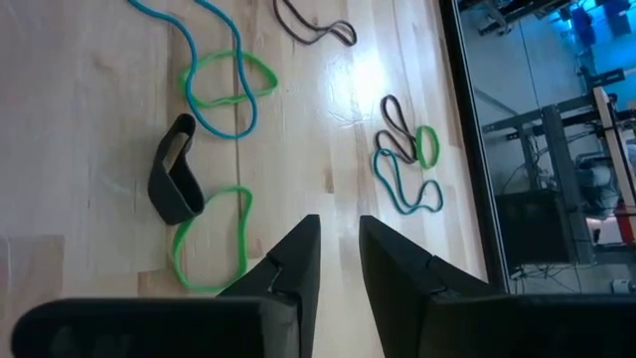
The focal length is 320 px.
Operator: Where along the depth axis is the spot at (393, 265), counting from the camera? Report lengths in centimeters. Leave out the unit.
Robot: 7.2
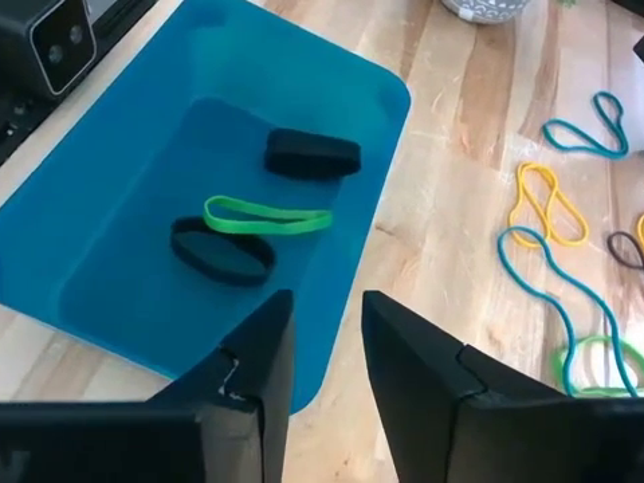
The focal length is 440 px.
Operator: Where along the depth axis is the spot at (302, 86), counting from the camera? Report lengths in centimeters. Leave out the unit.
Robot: 25.3
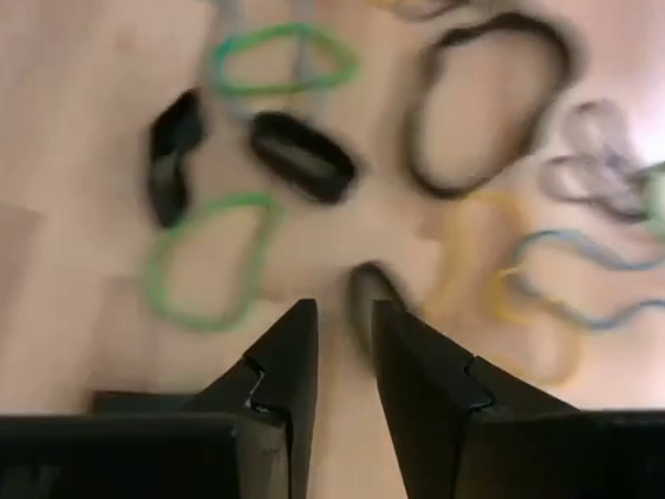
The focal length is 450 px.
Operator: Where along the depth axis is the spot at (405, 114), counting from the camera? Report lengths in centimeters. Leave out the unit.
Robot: 23.9
